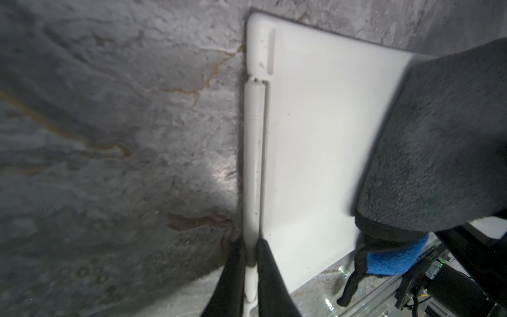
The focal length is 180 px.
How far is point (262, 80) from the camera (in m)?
0.068
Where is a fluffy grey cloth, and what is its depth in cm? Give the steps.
Location: (435, 184)
Opposite edges: (431, 60), (431, 231)
Size in the image = 231 - 60 = 171 px
Physical size ≈ 9.8 cm
Depth = focal length · physical size / size in the image = 180 · 9.8 / 171 = 10.3 cm
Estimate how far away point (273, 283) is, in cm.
6.7
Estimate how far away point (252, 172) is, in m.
0.077
